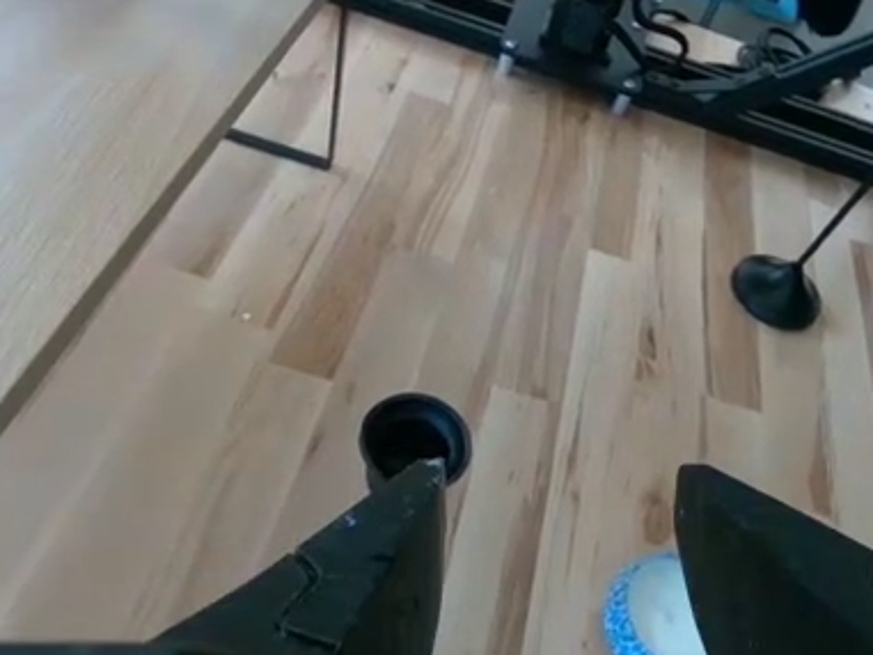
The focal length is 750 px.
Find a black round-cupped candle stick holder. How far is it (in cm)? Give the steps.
Location: (411, 431)
Edge pixels: (360, 443), (467, 437)
Apparent size = sqrt((467 - 360)^2 + (443 - 437)^2) = 107 px
Physical size ≈ 3.2 cm
Distance = focal length * physical size / apparent size = 750 * 3.2 / 107 = 22.4 cm
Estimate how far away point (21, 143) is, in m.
0.276
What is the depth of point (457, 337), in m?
0.462
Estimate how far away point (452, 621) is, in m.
0.361
